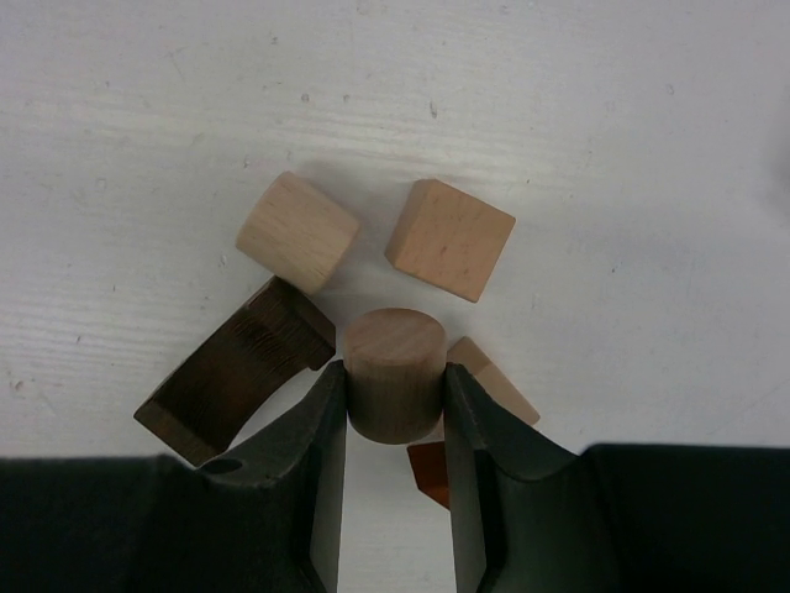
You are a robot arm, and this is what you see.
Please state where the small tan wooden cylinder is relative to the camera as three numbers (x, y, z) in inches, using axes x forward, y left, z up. (5.0, 0.1, -0.6)
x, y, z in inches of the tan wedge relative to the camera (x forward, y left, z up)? (6.9, -1.3, -1.2)
